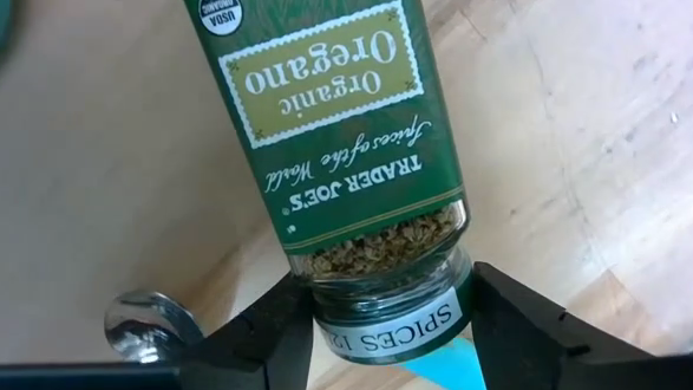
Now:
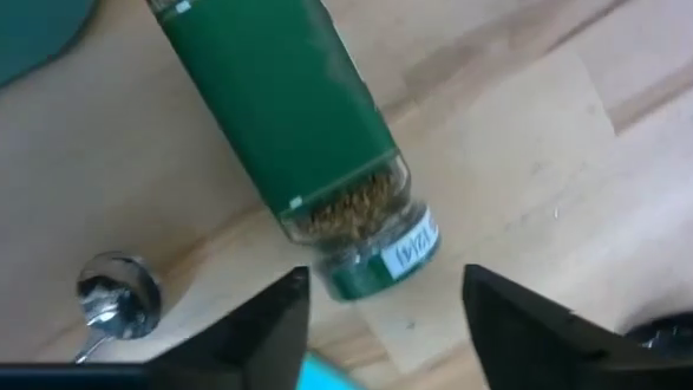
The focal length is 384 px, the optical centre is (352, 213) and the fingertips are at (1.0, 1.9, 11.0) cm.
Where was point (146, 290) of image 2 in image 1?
[182, 328]
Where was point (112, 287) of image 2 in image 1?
[144, 331]
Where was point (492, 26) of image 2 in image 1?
out of view
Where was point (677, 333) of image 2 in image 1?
out of view
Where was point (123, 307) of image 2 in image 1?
[164, 348]
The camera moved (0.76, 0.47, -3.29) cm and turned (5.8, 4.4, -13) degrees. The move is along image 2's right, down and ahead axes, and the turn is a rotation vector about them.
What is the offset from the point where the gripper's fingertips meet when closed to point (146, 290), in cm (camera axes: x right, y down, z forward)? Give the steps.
In image 1: (182, 328)
Lens distortion: small
Without the rotation = (182, 328) rotated by (-5.8, -4.4, 13) degrees = (111, 329)
Shift in y = 329 - 290 = 39 px
Pixels from centre = 329 - 213 = 116 px
Depth = (focal length × move down - pixels from centre × move ahead) / shift = (384 × 0.47 - 116 × (-3.29)) / 39 = (180.48 - (-381.64)) / 39 = 562.12 / 39 = 14.4 cm
Right of the camera = (x - centre x) × depth / focal length = (146 - 352) × 14.4 / 384 = -7.7 cm
Down from the camera = (y - centre y) × depth / focal length = (290 - 213) × 14.4 / 384 = 2.9 cm
From the fingertips = (right, down, depth) - fingertips = (-7.7, 2.9, 14.4) - (1.0, 1.9, 11.0) = (-8.7, 1.0, 3.4) cm
If I closed now, would that point be between the fingertips? no
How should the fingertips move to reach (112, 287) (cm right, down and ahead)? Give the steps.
In image 1: (144, 331)
Lens distortion: small
Without the rotation = (144, 331) rotated by (-5.8, -4.4, 13) degrees = (69, 323)
Shift in x = 69 - 112 = -43 px
Pixels from centre = 69 - 352 = -283 px
Depth = (focal length × move right - pixels from centre × move ahead) / shift = (384 × 0.76 - (-283) × (-3.29)) / (-43) = (291.84 - 931.07) / (-43) = -639.23 / (-43) = 14.9 cm
Right of the camera = (x - centre x) × depth / focal length = (112 - 352) × 14.9 / 384 = -9.3 cm
Down from the camera = (y - centre y) × depth / focal length = (287 - 213) × 14.9 / 384 = 2.9 cm
From the fingertips = (right, down, depth) - fingertips = (-9.3, 2.9, 14.9) - (1.0, 1.9, 11.0) = (-10.3, 1.0, 3.9) cm
If I closed now, would that point be between the fingertips? no
